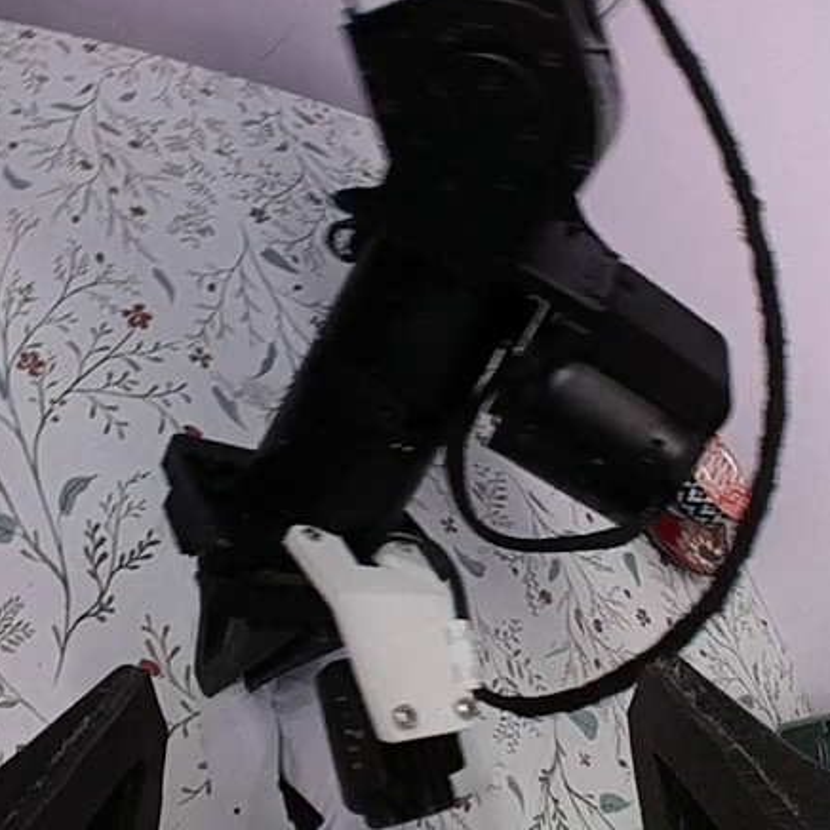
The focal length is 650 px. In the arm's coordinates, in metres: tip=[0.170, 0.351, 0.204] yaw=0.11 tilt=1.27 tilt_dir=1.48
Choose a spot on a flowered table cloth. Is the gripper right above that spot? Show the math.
Flowered table cloth: at (130, 276)
Where the gripper would land: (136, 787)
Offset right in the picture ≈ -0.066 m
Offset up in the picture ≈ 0.282 m
Picture right, in the arm's axes = (cos(yaw), sin(yaw)) = (cos(0.11), sin(0.11)) = (0.994, 0.110)
Picture up, in the arm's axes = (-sin(yaw), cos(yaw)) = (-0.110, 0.994)
Move = offset right * picture right + offset up * picture up = -0.066 * (0.994, 0.110) + 0.282 * (-0.110, 0.994) = (-0.097, 0.273) m
Target = tip + move = (0.170, 0.351) + (-0.097, 0.273) = (0.073, 0.624) m
Distance to move = sqrt((-0.097)^2 + 0.273^2) = 0.290 m
Lined up (within 0.02 m)? 0.290 >= 0.02, so no
